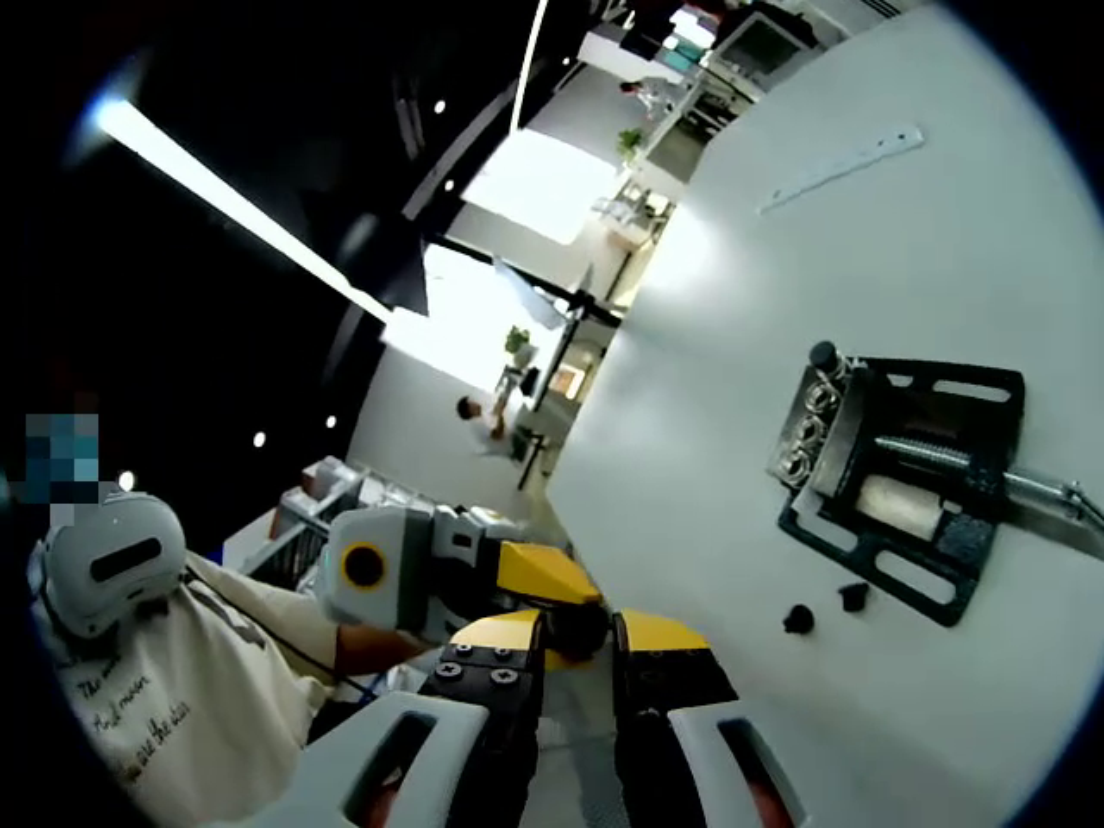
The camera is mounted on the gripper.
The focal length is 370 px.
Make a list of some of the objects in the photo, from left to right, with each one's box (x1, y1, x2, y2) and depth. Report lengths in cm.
1. green potted plant: [504, 326, 535, 369]; 348.8 cm
2. green potted plant: [618, 128, 643, 162]; 325.7 cm
3. small black plastic part: [783, 604, 814, 635]; 16.6 cm
4. small black plastic part: [809, 340, 838, 374]; 17.0 cm
5. small black plastic part: [838, 583, 869, 612]; 14.1 cm

